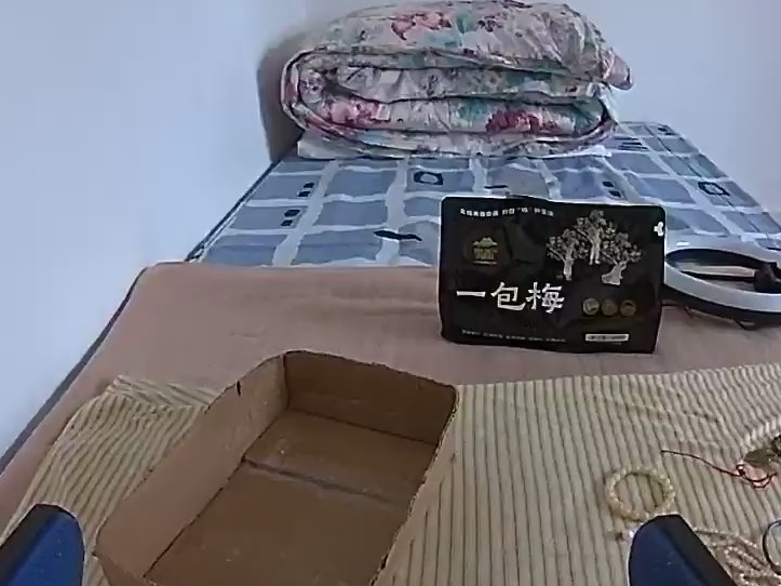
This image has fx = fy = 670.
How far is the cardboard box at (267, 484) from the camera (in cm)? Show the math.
Actual size: about 17.5 cm
Edges: (178, 442), (394, 545)
Apparent size = sqrt((394 - 178)^2 + (545 - 442)^2) = 239 px
Depth = focal length * actual size / apparent size = 670 * 17.5 / 239 = 49.1 cm
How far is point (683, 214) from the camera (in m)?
1.058
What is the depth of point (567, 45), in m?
1.221
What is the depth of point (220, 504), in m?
0.496
